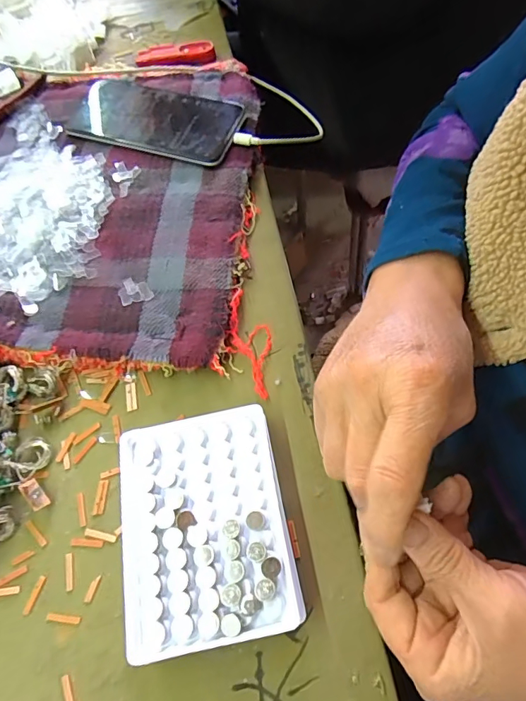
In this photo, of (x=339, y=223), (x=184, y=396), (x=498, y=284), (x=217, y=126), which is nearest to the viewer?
(x=498, y=284)

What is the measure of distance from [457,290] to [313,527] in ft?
0.542

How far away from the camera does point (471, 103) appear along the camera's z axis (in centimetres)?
31.6

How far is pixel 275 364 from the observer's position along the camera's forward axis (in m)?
0.328

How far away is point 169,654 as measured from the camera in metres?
0.239

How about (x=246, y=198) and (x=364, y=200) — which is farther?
(x=364, y=200)

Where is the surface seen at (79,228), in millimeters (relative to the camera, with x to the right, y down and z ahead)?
(-150, -102, 396)

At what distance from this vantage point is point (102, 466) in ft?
1.042

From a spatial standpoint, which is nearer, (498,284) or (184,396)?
(498,284)

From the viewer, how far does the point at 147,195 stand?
40.5 centimetres

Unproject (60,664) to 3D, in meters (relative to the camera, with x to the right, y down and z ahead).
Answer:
(-0.116, 0.183, 0.268)

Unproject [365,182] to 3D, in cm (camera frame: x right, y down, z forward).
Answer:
(19.5, -30.8, 82.8)

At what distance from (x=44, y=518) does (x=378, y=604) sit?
0.725 ft

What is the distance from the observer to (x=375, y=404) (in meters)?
0.187

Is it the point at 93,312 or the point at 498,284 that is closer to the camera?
the point at 498,284

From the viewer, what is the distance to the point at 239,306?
355mm

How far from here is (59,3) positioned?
552 millimetres

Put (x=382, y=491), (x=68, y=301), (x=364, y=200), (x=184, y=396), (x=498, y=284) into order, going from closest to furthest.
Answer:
(x=382, y=491) → (x=498, y=284) → (x=184, y=396) → (x=68, y=301) → (x=364, y=200)

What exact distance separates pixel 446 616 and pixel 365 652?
0.205 feet

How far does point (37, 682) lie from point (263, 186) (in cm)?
39.3

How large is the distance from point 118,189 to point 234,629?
0.357 meters

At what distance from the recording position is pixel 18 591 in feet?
0.950

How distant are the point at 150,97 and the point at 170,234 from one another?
0.542 ft
